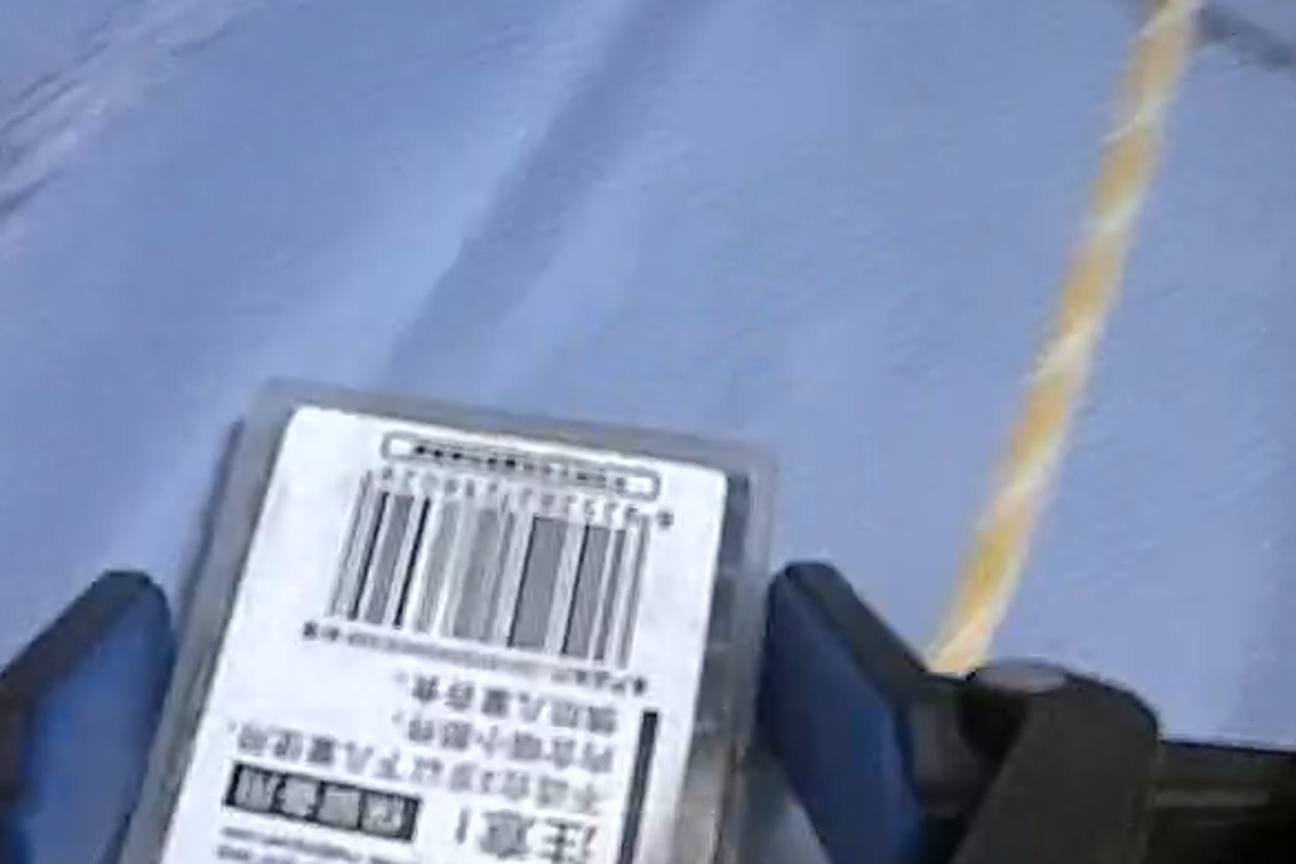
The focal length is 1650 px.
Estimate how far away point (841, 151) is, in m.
0.21
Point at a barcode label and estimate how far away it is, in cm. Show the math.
Pixel: (454, 569)
Endpoints: (340, 539), (638, 594)
Apparent size = √((638 − 340)² + (594 − 539)²) = 303 px
True size ≈ 2.7 cm
Depth = focal length × true size ÷ apparent size = 1650 × 2.7 ÷ 303 = 14.7 cm
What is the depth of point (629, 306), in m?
0.20
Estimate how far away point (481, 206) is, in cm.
20.8
